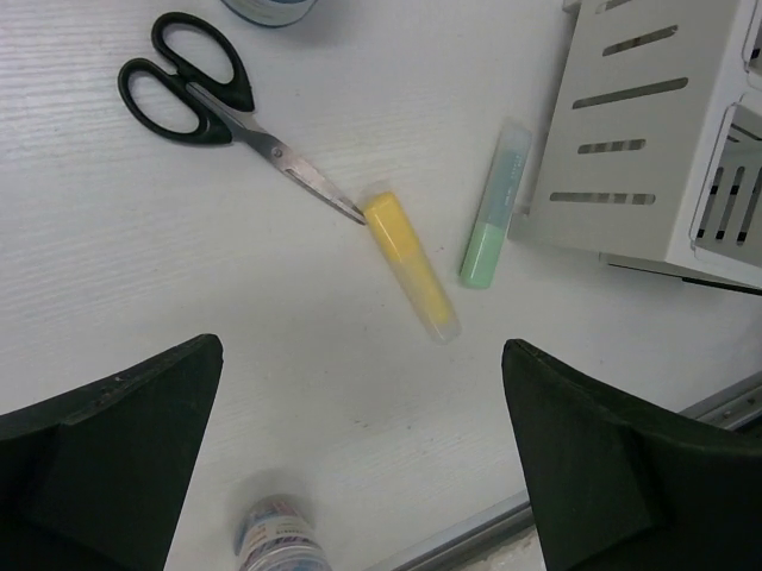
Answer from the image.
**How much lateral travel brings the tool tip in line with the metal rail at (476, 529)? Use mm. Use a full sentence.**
I need to move sideways to line up with the metal rail at (476, 529), and the move is 93 mm right.

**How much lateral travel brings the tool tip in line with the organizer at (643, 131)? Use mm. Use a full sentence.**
I need to move sideways to line up with the organizer at (643, 131), and the move is 155 mm right.

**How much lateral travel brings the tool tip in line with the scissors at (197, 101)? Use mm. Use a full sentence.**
I need to move sideways to line up with the scissors at (197, 101), and the move is 93 mm left.

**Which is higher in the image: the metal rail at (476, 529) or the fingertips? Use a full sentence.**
The fingertips are higher in the image.

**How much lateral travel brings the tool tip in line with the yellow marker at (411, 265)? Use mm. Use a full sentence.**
I need to move sideways to line up with the yellow marker at (411, 265), and the move is 28 mm right.

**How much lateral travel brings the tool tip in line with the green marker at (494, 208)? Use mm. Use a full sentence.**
I need to move sideways to line up with the green marker at (494, 208), and the move is 88 mm right.

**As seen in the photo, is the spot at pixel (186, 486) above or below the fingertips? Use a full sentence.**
The spot at pixel (186, 486) appears below the fingertips in the photo.

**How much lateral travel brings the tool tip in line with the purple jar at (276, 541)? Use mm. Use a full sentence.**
I need to move sideways to line up with the purple jar at (276, 541), and the move is 55 mm left.

